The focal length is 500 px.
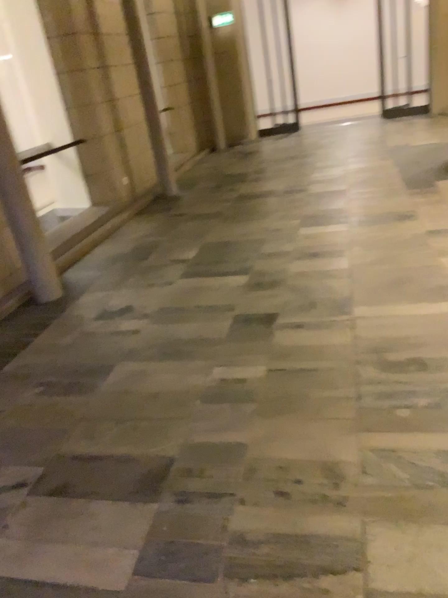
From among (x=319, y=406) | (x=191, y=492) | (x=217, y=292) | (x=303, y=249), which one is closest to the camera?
(x=191, y=492)

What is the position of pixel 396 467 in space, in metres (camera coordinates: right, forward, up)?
(0.66, 1.90, -0.66)

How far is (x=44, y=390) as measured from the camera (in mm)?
2791

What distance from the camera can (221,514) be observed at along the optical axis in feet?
6.01

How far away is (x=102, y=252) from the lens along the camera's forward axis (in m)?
4.97

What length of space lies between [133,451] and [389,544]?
1124mm

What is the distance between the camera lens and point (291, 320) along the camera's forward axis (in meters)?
3.10

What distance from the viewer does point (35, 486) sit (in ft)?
6.92

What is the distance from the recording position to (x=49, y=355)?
317 centimetres

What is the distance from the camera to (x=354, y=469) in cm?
192

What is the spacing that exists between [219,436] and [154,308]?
59.8 inches

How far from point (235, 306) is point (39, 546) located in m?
1.94

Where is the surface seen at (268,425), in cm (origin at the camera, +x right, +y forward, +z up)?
(20, 224, -59)

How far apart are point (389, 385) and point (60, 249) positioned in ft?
11.7

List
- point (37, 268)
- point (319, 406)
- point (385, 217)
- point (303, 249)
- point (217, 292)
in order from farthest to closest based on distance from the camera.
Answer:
point (385, 217) > point (303, 249) > point (37, 268) > point (217, 292) > point (319, 406)

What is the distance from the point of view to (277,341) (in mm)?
2895

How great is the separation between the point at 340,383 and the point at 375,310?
77cm

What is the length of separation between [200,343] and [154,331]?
39cm

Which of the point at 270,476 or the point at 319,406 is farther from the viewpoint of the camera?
the point at 319,406

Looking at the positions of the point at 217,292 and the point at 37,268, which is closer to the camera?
the point at 217,292

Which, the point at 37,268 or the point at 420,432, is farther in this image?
the point at 37,268

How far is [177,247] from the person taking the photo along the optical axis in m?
4.74

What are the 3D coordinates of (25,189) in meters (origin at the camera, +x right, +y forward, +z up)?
(-1.52, 3.85, 0.80)
